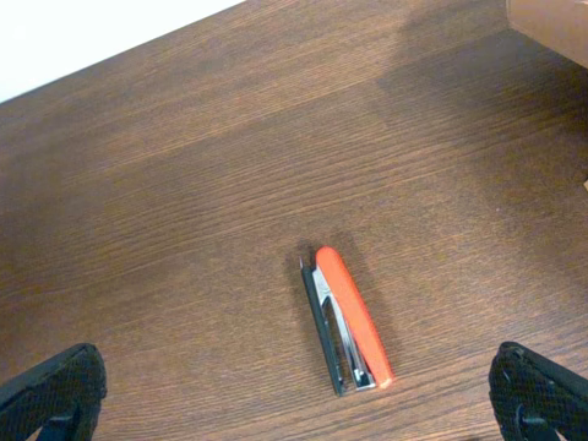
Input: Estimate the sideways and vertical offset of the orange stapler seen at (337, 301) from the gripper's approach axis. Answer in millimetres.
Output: 26 to the right / 101 down
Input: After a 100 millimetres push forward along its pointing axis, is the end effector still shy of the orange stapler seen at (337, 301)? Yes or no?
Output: Yes.
